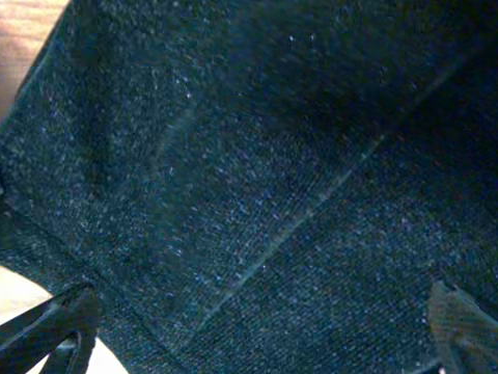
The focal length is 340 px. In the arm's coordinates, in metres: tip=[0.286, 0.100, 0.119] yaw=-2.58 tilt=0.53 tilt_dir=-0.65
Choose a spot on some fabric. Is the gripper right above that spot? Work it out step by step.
Fabric: at (274, 178)
Spot straight below the gripper: (299, 251)
Error right in the image ≈ -0.017 m
Error up in the image ≈ 0.048 m
Image right, in the arm's axes = (cos(yaw), sin(yaw)) = (cos(-2.58), sin(-2.58)) = (-0.846, -0.533)
Image up, in the arm's axes = (-sin(yaw), cos(yaw)) = (0.533, -0.846)
Move = error right · image right + error up · image up = -0.017 · (-0.846, -0.533) + 0.048 · (0.533, -0.846) = (0.040, -0.032) m
New position = tip + move = (0.286, 0.100) + (0.040, -0.032) = (0.326, 0.068) m
Distance to move = √(0.040² + (-0.032)²) = 0.051 m
Lined up (within 0.02 m)? 0.051 ≥ 0.02, so no
